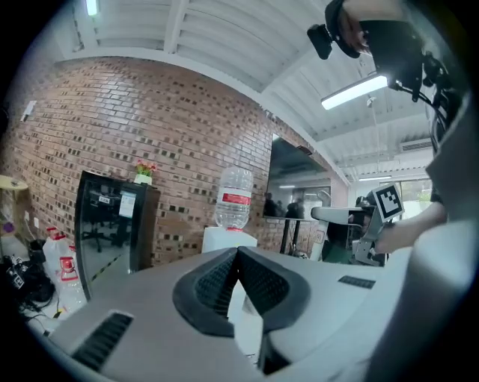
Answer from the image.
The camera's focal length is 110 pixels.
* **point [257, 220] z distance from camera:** 131 centimetres
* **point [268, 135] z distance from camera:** 150 centimetres
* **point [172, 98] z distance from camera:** 87 centimetres
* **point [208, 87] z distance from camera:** 107 centimetres
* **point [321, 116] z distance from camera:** 183 centimetres
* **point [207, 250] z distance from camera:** 73 centimetres
